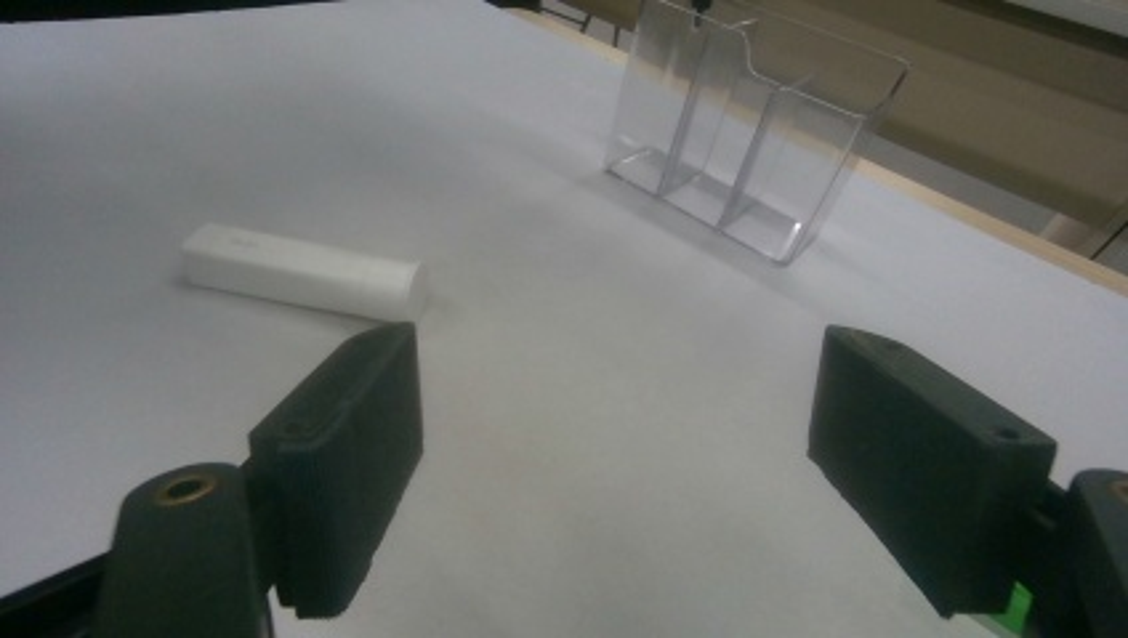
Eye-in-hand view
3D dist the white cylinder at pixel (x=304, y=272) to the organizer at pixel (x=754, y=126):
22.0 centimetres
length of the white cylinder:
9.2 centimetres
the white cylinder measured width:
2.4 centimetres
